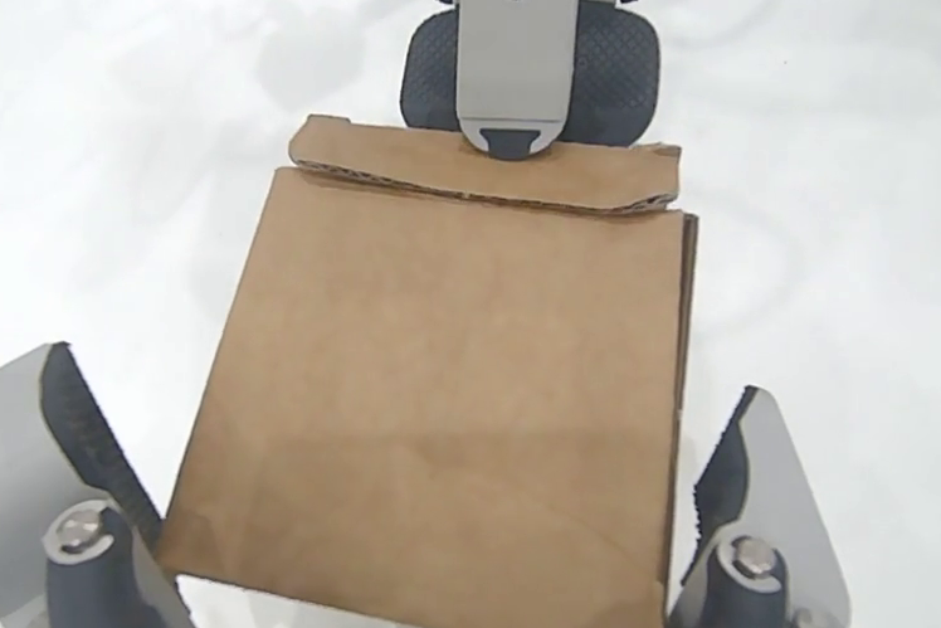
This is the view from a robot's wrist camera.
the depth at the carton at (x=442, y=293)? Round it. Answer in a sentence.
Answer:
The camera sees the carton at (x=442, y=293) at a depth of 4 inches.
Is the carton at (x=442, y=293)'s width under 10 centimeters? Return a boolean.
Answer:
True
